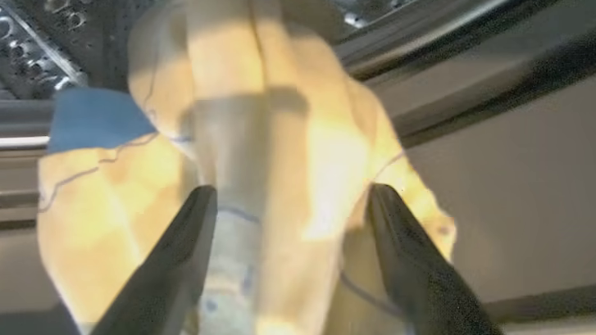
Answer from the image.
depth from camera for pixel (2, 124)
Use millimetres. Close to 156 millimetres.
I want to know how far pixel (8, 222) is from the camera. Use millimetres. Around 141 millimetres.
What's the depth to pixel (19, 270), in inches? It's 5.4 inches away.
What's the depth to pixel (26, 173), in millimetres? 151 millimetres, roughly.
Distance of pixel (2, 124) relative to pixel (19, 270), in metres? My estimate is 0.060 metres.
